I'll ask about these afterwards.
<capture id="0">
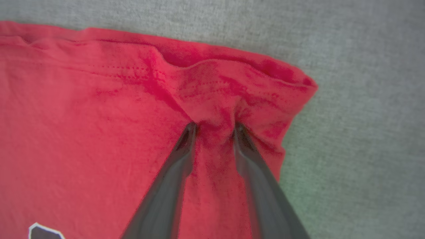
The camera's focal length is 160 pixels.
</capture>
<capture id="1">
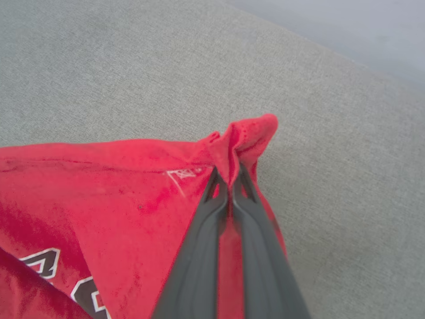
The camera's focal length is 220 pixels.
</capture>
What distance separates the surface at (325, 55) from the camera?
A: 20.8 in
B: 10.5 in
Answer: B
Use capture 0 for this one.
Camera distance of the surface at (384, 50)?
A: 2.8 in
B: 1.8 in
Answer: A
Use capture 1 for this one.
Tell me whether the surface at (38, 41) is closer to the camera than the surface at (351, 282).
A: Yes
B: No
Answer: B
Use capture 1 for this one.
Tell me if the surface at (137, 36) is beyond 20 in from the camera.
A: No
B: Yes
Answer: A
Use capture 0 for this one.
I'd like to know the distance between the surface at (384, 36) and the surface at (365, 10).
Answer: 0.6 in
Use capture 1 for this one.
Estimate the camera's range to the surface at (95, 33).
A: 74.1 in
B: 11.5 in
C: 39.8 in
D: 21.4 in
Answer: B
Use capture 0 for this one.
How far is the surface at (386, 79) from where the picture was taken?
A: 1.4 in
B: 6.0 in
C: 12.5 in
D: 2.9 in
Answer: D
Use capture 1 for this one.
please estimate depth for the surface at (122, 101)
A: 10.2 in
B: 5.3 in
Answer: A
